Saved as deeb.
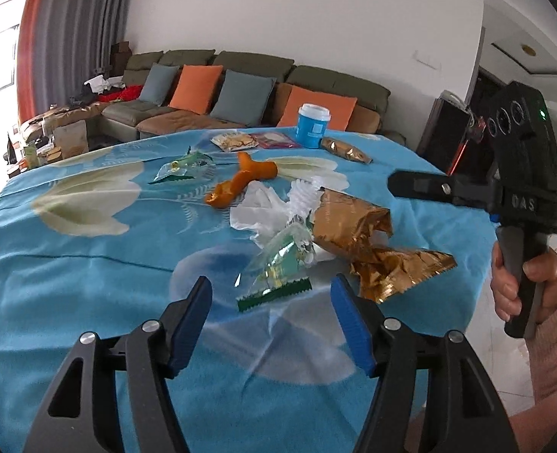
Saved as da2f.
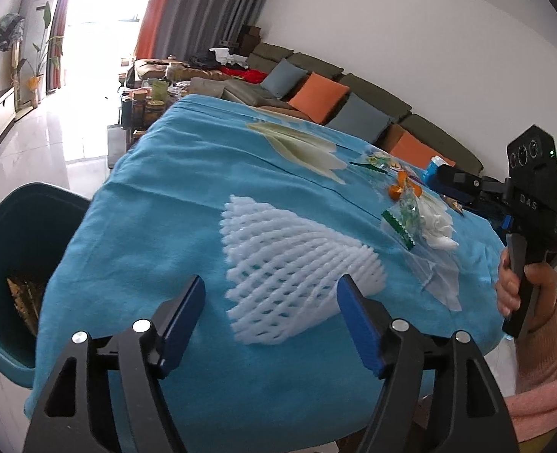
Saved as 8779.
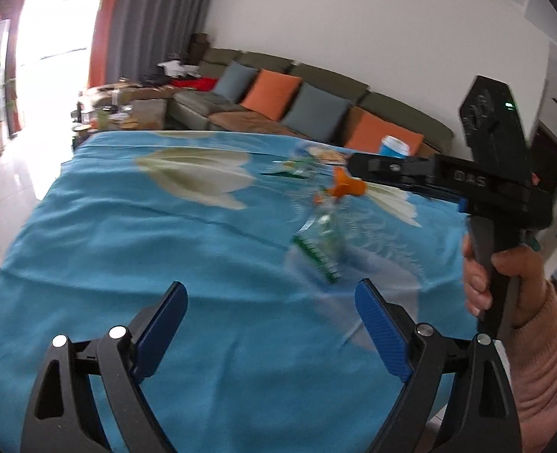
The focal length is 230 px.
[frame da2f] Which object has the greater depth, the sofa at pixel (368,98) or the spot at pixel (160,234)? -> Probably the sofa at pixel (368,98).
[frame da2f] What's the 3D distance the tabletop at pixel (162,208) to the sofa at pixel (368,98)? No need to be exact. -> Roughly 2030 mm.
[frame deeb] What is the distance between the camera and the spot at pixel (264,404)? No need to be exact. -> Its depth is about 92 mm.
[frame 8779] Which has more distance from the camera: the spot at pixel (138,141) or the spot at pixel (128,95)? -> The spot at pixel (128,95).
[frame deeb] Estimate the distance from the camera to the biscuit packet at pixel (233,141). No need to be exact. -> It's roughly 330 mm from the lens.
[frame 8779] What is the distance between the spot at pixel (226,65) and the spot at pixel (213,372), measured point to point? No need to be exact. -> approx 2761 mm
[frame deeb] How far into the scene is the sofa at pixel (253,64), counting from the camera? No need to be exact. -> The sofa at pixel (253,64) sits about 1508 mm away.
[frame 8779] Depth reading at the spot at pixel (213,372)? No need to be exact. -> Its depth is about 114 mm.
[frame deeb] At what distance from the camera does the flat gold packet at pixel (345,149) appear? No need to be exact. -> 395 mm, roughly.
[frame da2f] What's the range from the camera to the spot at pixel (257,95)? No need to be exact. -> It's about 1775 mm away.
